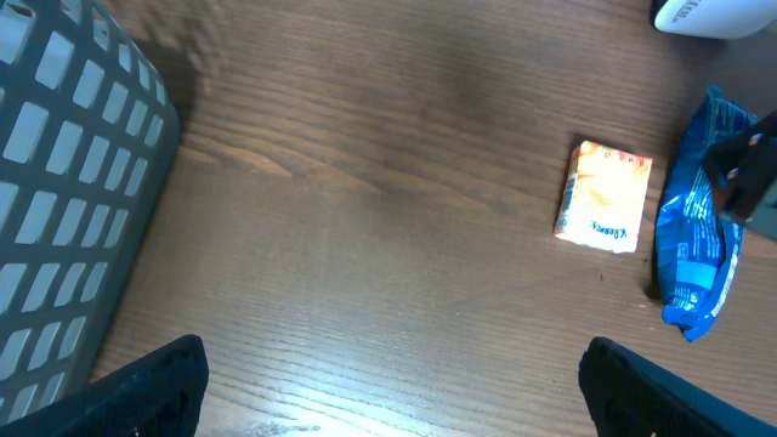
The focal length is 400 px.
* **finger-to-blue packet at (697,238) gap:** 30 centimetres.
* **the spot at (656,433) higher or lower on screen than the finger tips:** Lower.
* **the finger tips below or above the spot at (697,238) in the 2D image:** Below.
